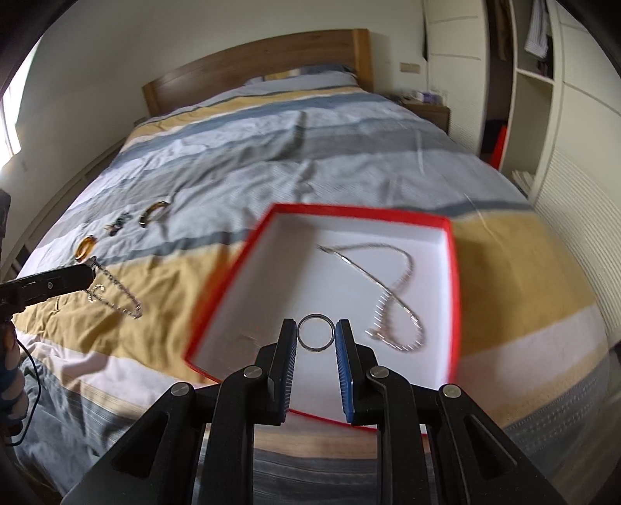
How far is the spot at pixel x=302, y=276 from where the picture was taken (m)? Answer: Approximately 0.253 m.
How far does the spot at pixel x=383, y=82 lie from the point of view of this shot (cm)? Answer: The depth is 143.5 cm.
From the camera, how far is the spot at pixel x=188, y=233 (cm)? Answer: Maybe 32.7 cm.
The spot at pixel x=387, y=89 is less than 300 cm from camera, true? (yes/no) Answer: yes
